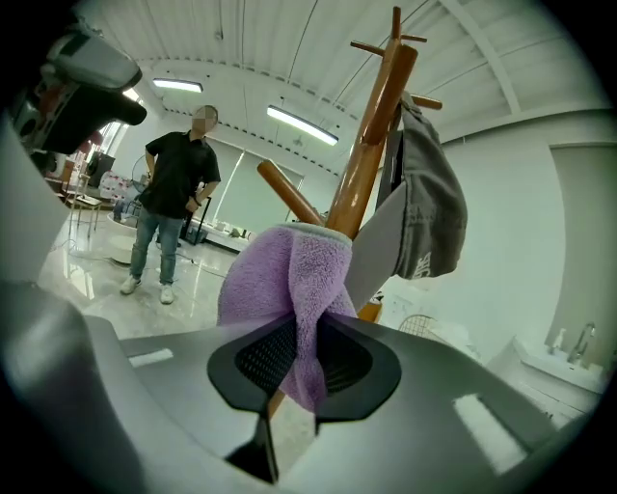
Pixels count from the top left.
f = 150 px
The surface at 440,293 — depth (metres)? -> 1.041 metres
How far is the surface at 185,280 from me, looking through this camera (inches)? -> 53.2 inches
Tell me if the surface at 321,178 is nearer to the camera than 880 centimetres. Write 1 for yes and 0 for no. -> 1
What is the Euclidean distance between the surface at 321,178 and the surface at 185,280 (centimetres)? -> 354.8 centimetres
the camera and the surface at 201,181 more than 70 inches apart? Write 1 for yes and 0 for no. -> 0
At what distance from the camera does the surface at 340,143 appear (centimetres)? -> 237.9 centimetres
